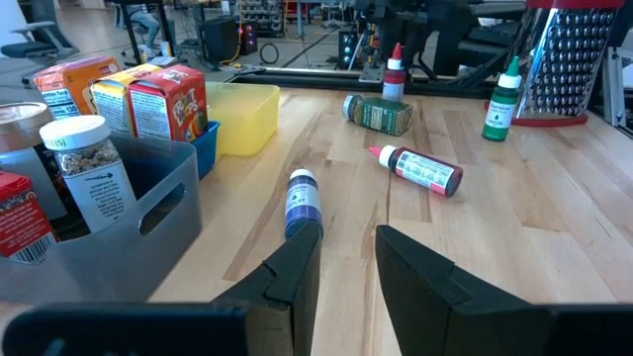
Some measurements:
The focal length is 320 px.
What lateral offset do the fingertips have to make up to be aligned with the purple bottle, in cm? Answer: 2.6 cm to the left.
